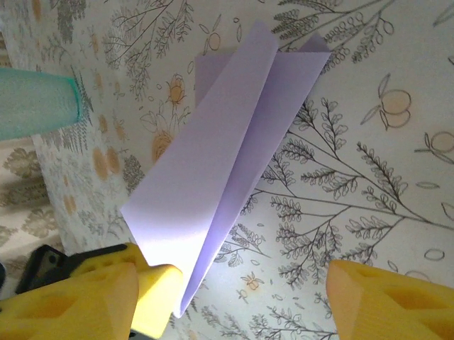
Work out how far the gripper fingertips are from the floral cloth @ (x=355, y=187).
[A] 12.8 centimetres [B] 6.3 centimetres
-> [B] 6.3 centimetres
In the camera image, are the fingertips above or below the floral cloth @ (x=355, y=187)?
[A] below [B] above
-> [A] below
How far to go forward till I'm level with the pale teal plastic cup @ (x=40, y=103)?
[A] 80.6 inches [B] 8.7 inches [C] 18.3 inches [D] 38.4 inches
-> [B] 8.7 inches
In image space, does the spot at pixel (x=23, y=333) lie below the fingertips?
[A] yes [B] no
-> [A] yes
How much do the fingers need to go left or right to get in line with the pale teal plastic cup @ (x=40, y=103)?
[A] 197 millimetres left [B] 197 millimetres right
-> [A] 197 millimetres left
